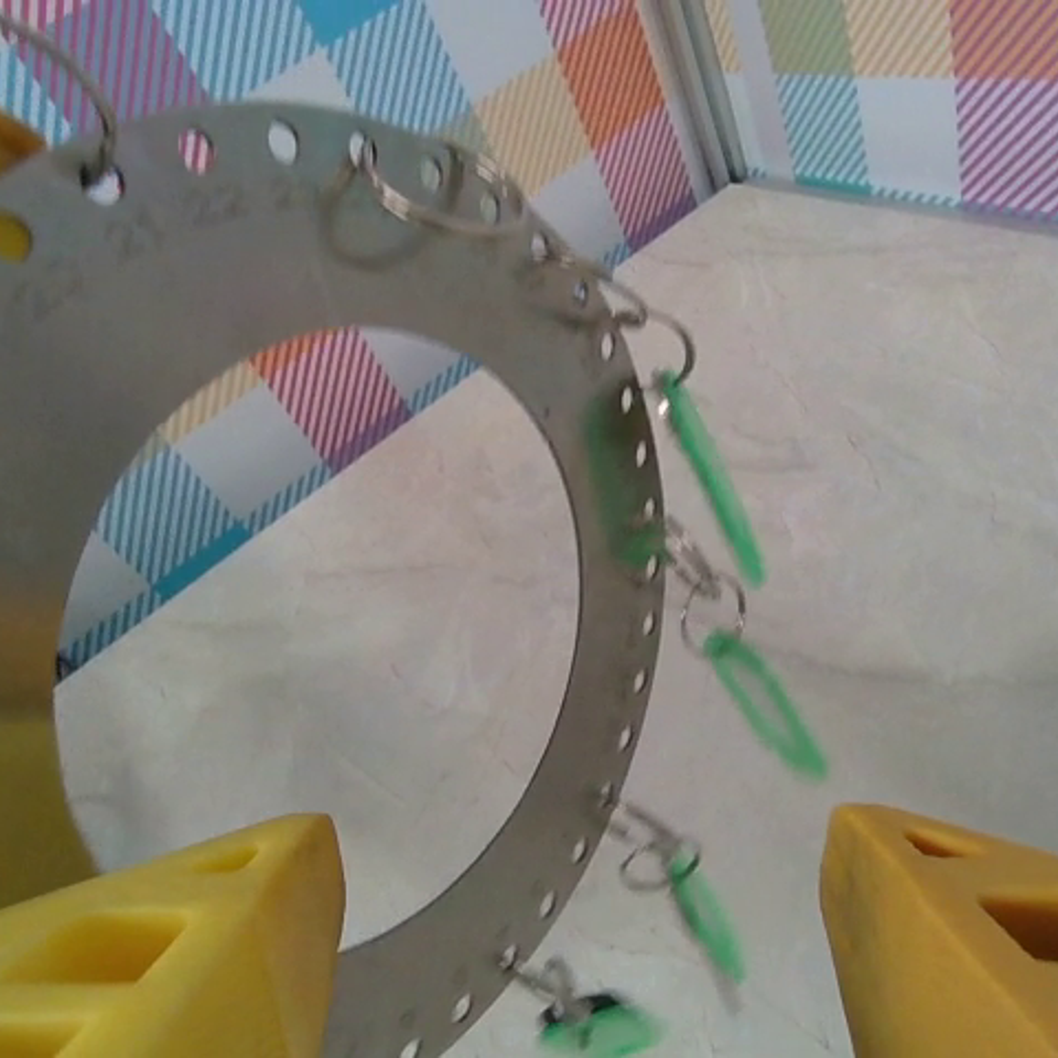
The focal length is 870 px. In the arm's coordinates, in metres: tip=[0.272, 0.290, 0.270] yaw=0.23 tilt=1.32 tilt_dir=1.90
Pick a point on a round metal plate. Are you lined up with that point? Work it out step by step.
Round metal plate: at (9, 424)
Going straight down, the gripper lands: below the image
Gap right in the image ~ -0.044 m
Gap up in the image ~ 0.030 m
Image right, in the arm's axes = (cos(yaw), sin(yaw)) = (cos(0.23), sin(0.23)) = (0.974, 0.228)
Image up, in the arm's axes = (-sin(yaw), cos(yaw)) = (-0.228, 0.974)
Move = gap right * image right + gap up * image up = -0.044 * (0.974, 0.228) + 0.030 * (-0.228, 0.974) = (-0.050, 0.019) m
New position = tip + move = (0.272, 0.290) + (-0.050, 0.019) = (0.222, 0.309) m
Length of the move = sqrt((-0.050)**2 + 0.019**2) = 0.053 m
Lined up (within 0.02 m)? 0.053 >= 0.02, so no
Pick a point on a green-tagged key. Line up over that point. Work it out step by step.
Green-tagged key: at (739, 538)
Going straight down, the gripper lands: below the image
Gap right in the image ~ 0.004 m
Gap up in the image ~ 0.308 m
Image right, in the arm's axes = (cos(yaw), sin(yaw)) = (cos(0.23), sin(0.23)) = (0.974, 0.228)
Image up, in the arm's axes = (-sin(yaw), cos(yaw)) = (-0.228, 0.974)
Move = gap right * image right + gap up * image up = 0.004 * (0.974, 0.228) + 0.308 * (-0.228, 0.974) = (-0.066, 0.301) m
New position = tip + move = (0.272, 0.290) + (-0.066, 0.301) = (0.206, 0.591) m
Length of the move = sqrt((-0.066)**2 + 0.301**2) = 0.308 m
Lined up before the move (within 0.02 m)? 0.308 >= 0.02, so no
